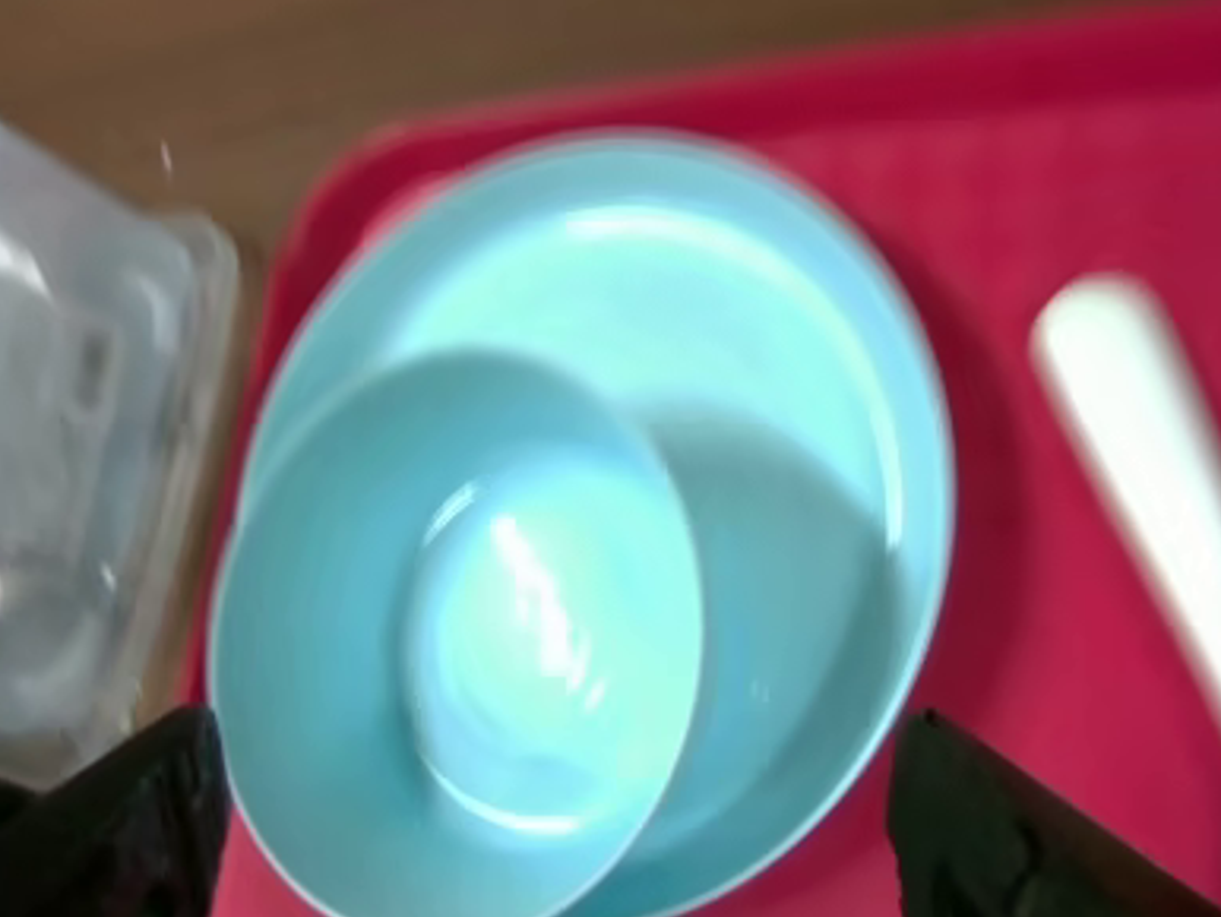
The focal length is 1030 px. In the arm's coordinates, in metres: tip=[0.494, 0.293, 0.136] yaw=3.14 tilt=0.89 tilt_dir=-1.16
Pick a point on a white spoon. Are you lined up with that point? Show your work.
White spoon: at (1200, 605)
Where the gripper would land if it went straight down: (833, 766)
Error right in the picture ≈ 0.066 m
Error up in the picture ≈ 0.027 m
Picture right, in the arm's axes = (cos(yaw), sin(yaw)) = (cos(3.14), sin(3.14)) = (-1.000, 0.002)
Picture up, in the arm's axes = (-sin(yaw), cos(yaw)) = (-0.002, -1.000)
Move = error right * picture right + error up * picture up = 0.066 * (-1.000, 0.002) + 0.027 * (-0.002, -1.000) = (-0.066, -0.027) m
Goal = tip + move = (0.494, 0.293) + (-0.066, -0.027) = (0.428, 0.266) m
Distance to move = sqrt((-0.066)^2 + (-0.027)^2) = 0.071 m
Lined up (within 0.02 m)? 0.071 >= 0.02, so no
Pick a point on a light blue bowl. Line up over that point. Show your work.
Light blue bowl: at (472, 643)
Where the gripper would land if it went straight down: (833, 766)
Error right in the picture ≈ -0.092 m
Error up in the picture ≈ 0.029 m
Picture right, in the arm's axes = (cos(yaw), sin(yaw)) = (cos(3.14), sin(3.14)) = (-1.000, 0.002)
Picture up, in the arm's axes = (-sin(yaw), cos(yaw)) = (-0.002, -1.000)
Move = error right * picture right + error up * picture up = -0.092 * (-1.000, 0.002) + 0.029 * (-0.002, -1.000) = (0.092, -0.029) m
Goal = tip + move = (0.494, 0.293) + (0.092, -0.029) = (0.586, 0.264) m
Distance to move = sqrt(0.092^2 + (-0.029)^2) = 0.096 m
Lined up before moving (within 0.02 m)? 0.096 >= 0.02, so no
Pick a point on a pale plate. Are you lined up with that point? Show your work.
Pale plate: at (801, 336)
Where the gripper would land if it went straight down: (833, 766)
Error right in the picture ≈ -0.002 m
Error up in the picture ≈ 0.092 m
Picture right, in the arm's axes = (cos(yaw), sin(yaw)) = (cos(3.14), sin(3.14)) = (-1.000, 0.002)
Picture up, in the arm's axes = (-sin(yaw), cos(yaw)) = (-0.002, -1.000)
Move = error right * picture right + error up * picture up = -0.002 * (-1.000, 0.002) + 0.092 * (-0.002, -1.000) = (0.002, -0.092) m
Goal = tip + move = (0.494, 0.293) + (0.002, -0.092) = (0.496, 0.201) m
Distance to move = sqrt(0.002^2 + (-0.092)^2) = 0.092 m
Lined up (within 0.02 m)? 0.092 >= 0.02, so no
